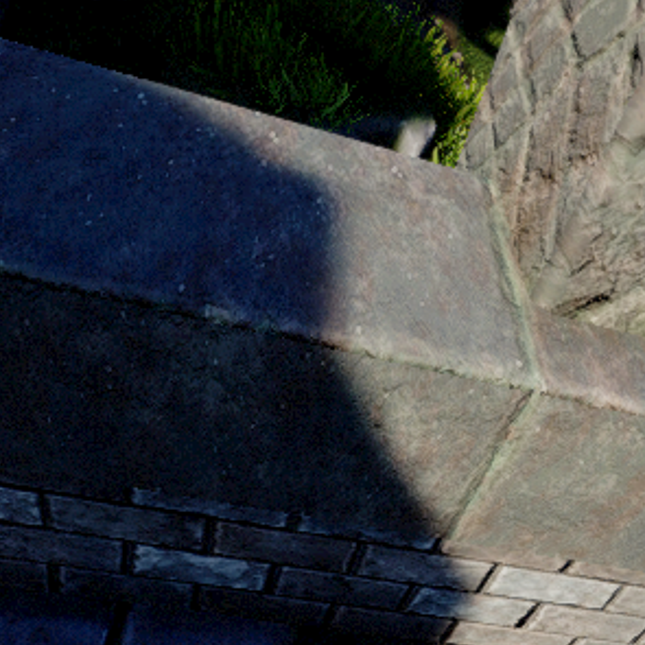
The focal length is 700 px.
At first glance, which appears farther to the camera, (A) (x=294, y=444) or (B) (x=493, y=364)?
(A) (x=294, y=444)

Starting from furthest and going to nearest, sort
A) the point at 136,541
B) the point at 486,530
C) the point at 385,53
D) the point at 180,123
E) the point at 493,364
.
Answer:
1. the point at 385,53
2. the point at 180,123
3. the point at 136,541
4. the point at 486,530
5. the point at 493,364

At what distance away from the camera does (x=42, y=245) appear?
1356mm

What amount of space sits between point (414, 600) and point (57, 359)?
1126 mm

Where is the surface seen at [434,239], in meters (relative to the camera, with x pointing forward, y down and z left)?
(1.73, -0.19, -0.28)

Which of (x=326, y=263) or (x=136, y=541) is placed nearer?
(x=326, y=263)

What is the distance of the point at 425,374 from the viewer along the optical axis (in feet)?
4.45

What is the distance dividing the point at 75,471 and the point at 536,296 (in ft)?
3.65

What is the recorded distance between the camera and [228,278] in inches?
55.4

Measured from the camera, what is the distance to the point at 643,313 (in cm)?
157

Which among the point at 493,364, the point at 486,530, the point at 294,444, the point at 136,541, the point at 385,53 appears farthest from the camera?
the point at 385,53

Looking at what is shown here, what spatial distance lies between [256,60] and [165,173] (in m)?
5.88

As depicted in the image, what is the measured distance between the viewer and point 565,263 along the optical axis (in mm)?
1526

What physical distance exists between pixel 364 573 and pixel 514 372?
0.76 metres

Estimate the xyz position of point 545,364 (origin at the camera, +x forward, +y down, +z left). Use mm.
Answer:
(1426, 92, -471)

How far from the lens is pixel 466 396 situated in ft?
4.54

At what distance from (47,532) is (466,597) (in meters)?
1.11

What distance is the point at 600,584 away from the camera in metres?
1.77

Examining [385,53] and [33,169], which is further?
[385,53]

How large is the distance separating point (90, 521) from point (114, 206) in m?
0.75

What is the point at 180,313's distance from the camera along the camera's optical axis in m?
1.32

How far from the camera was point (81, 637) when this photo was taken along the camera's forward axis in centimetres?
181

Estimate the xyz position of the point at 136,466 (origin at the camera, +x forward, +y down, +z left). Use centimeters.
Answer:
(157, 33, 40)
